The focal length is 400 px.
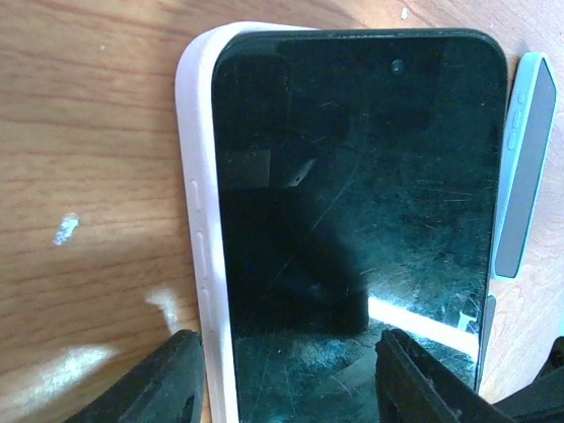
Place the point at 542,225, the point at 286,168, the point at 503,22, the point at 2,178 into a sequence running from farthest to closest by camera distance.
the point at 542,225 > the point at 503,22 > the point at 286,168 > the point at 2,178

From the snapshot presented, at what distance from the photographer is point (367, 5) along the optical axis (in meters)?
0.13

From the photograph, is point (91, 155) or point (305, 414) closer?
point (91, 155)

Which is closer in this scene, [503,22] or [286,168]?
[286,168]

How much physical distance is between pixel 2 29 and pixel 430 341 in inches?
4.88

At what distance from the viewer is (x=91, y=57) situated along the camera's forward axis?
74 mm

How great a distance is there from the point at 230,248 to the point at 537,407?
123 millimetres

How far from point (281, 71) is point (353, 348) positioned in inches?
2.92

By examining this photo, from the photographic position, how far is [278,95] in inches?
3.32

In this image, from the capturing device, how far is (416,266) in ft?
0.35

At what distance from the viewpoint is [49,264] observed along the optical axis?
0.244ft

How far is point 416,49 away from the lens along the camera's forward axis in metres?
0.09

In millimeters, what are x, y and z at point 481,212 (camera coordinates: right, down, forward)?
(55, 0, 109)

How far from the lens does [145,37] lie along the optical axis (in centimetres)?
8.0

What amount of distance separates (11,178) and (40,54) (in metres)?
0.02

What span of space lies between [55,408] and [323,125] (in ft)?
0.27

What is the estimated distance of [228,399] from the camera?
0.10 metres

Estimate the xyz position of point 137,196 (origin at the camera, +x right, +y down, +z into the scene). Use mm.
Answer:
(-31, -3, 85)

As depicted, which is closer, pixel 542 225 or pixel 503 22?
pixel 503 22

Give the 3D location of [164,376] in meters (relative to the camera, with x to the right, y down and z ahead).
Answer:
(-0.021, 0.029, 0.070)

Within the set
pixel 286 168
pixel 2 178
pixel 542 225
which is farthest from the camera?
pixel 542 225

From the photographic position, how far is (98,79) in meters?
0.07

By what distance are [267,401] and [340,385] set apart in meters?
0.02
